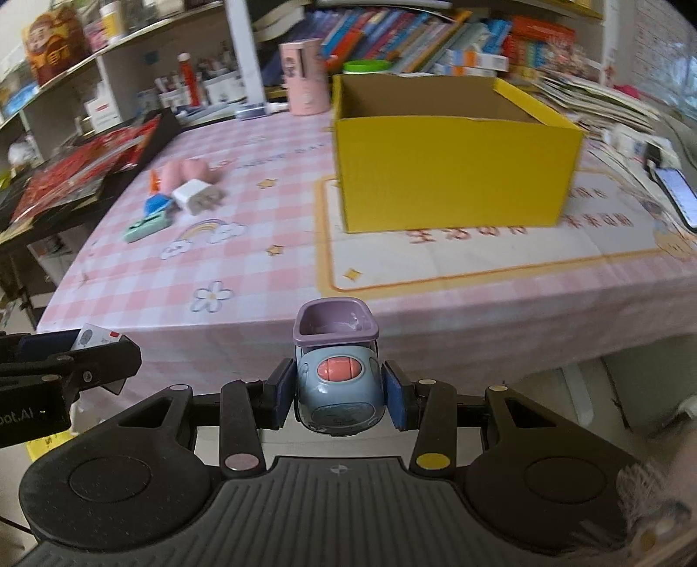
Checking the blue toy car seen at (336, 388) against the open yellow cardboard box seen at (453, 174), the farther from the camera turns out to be the open yellow cardboard box.
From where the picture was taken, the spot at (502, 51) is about 23 inches away.
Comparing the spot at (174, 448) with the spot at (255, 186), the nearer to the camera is the spot at (174, 448).
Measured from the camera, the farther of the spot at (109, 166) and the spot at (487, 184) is the spot at (109, 166).
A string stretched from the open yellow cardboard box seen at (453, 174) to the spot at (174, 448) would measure 11 inches.
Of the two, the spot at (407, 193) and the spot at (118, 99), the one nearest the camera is the spot at (407, 193).
